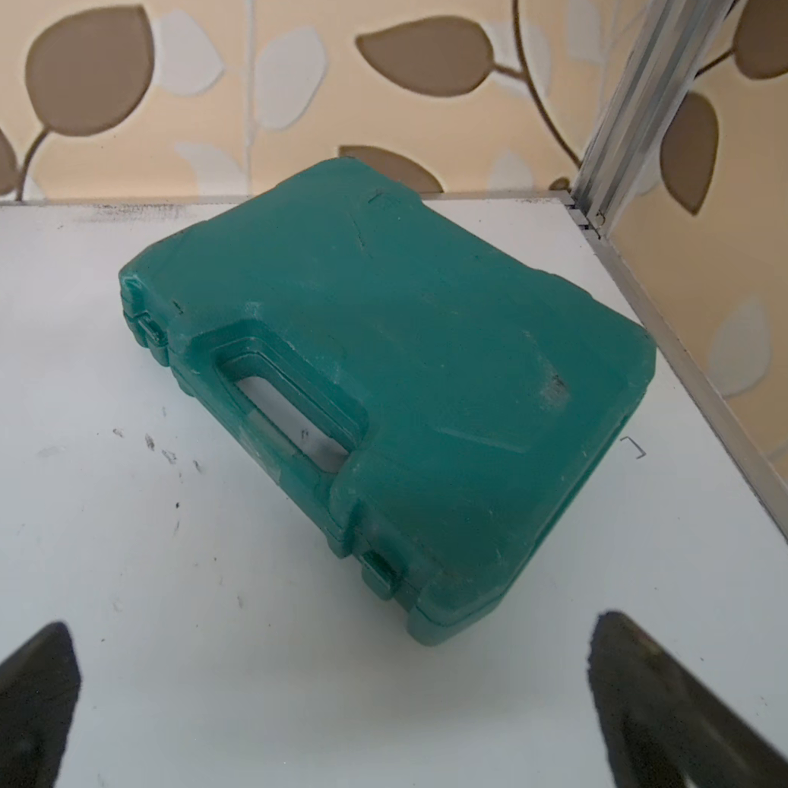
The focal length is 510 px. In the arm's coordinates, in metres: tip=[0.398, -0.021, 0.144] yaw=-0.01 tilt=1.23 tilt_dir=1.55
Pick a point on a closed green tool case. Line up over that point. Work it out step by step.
Closed green tool case: at (411, 356)
Going straight down, the gripper lands at: (312, 773)
Gap right in the image ≈ 0.043 m
Gap up in the image ≈ 0.145 m
Image right, in the arm's axes = (cos(yaw), sin(yaw)) = (cos(-0.01), sin(-0.01)) = (1.000, -0.010)
Image up, in the arm's axes = (-sin(yaw), cos(yaw)) = (0.010, 1.000)
Move = gap right × image right + gap up × image up = 0.043 × (1.000, -0.010) + 0.145 × (0.010, 1.000) = (0.044, 0.145) m
Target = tip + move = (0.398, -0.021) + (0.044, 0.145) = (0.442, 0.124) m
Length of the move = √(0.044² + 0.145²) = 0.152 m
Lined up to begin with (within 0.02 m)? 0.152 ≥ 0.02, so no
